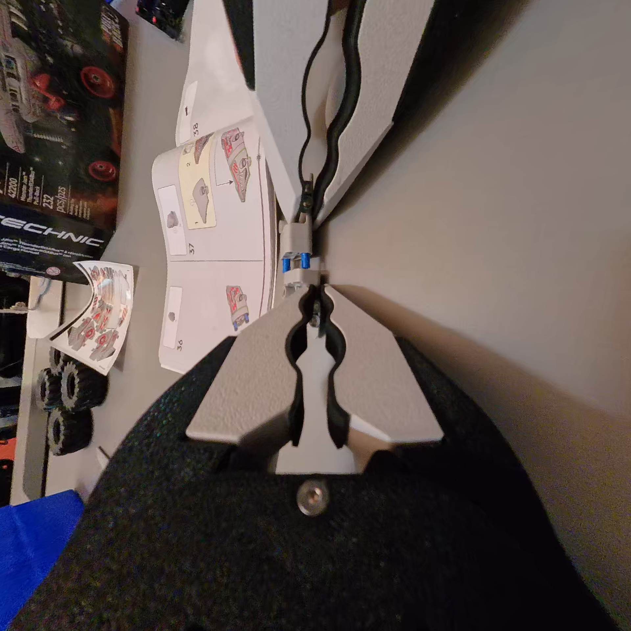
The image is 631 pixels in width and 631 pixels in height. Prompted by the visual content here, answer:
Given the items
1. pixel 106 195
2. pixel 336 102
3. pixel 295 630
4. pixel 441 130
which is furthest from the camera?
pixel 106 195

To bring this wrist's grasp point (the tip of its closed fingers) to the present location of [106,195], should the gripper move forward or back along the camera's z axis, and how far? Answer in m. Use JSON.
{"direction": "forward", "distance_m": 0.150}

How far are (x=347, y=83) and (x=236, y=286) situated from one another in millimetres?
132

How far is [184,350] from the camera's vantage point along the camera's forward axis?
0.222 metres

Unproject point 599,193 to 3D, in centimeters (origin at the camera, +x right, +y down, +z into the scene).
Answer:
(10.2, -4.4, 9.5)

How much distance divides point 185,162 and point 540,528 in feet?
0.846

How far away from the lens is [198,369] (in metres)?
0.083

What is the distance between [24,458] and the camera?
43.7 cm

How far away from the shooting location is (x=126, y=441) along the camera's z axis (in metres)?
0.063

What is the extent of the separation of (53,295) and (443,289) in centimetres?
54.1

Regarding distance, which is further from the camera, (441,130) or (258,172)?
(258,172)

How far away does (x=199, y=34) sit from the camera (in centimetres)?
23.6

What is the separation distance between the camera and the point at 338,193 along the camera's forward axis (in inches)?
5.41

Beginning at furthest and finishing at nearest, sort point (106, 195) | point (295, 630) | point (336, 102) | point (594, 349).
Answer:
point (106, 195), point (336, 102), point (594, 349), point (295, 630)

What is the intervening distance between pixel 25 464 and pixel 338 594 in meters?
0.654

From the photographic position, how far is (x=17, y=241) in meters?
0.266

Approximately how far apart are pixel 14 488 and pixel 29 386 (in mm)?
180

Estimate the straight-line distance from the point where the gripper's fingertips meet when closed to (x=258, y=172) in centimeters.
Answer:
8.4

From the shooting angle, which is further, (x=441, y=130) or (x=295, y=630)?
(x=441, y=130)

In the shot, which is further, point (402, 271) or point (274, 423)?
point (402, 271)

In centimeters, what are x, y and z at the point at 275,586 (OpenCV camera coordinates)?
(-0.6, 4.1, 4.0)

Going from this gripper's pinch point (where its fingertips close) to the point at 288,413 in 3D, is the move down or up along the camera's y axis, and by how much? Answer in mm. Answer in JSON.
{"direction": "down", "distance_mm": 40}

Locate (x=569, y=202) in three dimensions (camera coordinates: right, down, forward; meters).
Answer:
(0.095, -0.043, 0.100)

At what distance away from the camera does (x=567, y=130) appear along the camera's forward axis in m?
0.101

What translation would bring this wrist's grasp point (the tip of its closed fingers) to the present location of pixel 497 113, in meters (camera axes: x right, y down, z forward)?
(0.078, -0.072, -0.039)

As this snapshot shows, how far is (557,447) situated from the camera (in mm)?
97
